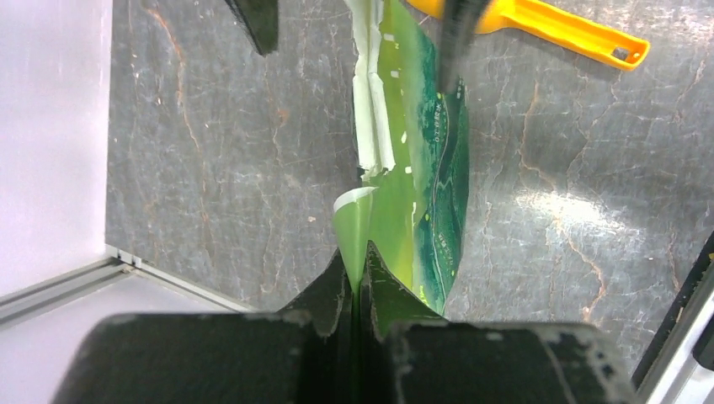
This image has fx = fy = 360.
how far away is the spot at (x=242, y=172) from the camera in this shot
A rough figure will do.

457 mm

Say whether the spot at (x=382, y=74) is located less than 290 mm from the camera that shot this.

yes

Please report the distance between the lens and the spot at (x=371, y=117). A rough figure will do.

162 mm

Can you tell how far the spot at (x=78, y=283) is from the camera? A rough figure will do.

531 mm

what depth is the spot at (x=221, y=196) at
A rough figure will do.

474 mm

